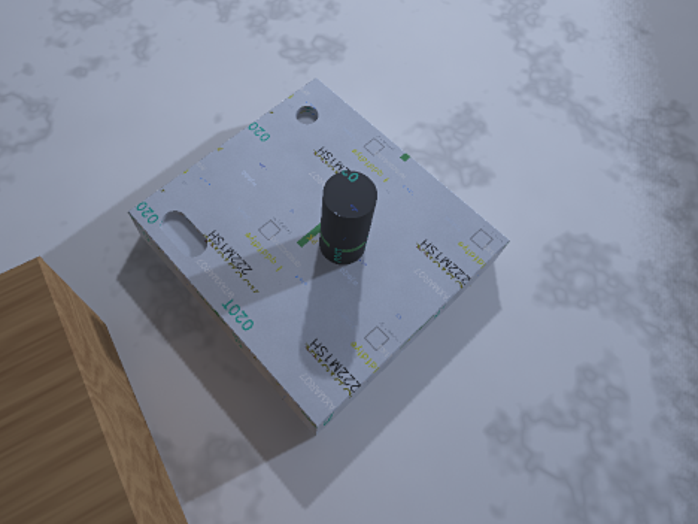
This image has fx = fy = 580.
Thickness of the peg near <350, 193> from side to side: 2 cm
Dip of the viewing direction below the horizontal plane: 66 degrees
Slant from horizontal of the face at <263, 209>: 0 degrees
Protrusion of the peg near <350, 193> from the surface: 5 cm
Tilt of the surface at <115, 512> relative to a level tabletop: 0 degrees
